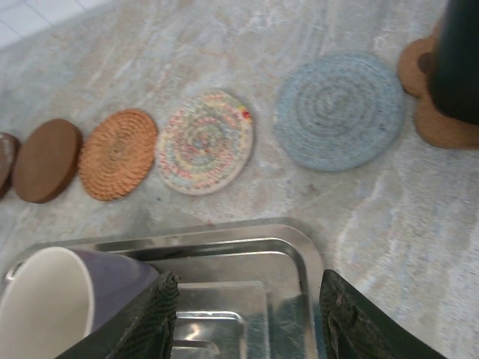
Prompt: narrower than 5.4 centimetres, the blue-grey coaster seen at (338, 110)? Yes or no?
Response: no

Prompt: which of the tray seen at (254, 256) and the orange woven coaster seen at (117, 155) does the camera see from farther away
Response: The orange woven coaster, I'd say.

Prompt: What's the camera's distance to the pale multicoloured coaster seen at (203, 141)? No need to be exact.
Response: 0.28 metres.

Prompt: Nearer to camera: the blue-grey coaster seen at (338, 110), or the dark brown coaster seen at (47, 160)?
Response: It looks like the blue-grey coaster is nearer.

